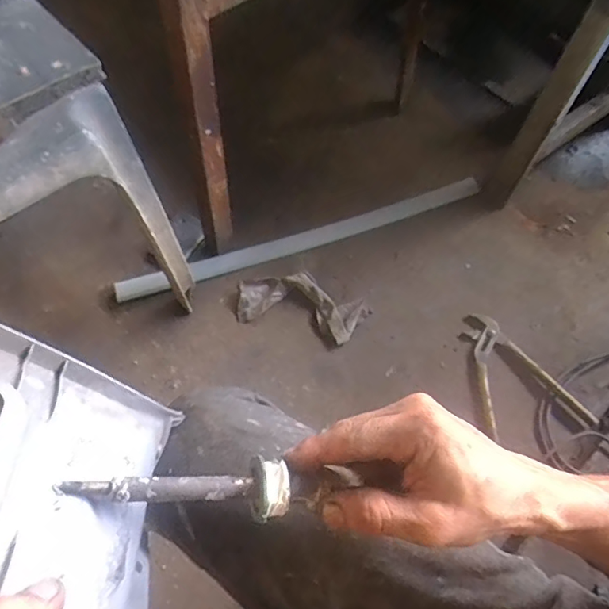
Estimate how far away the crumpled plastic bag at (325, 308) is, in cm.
86.3
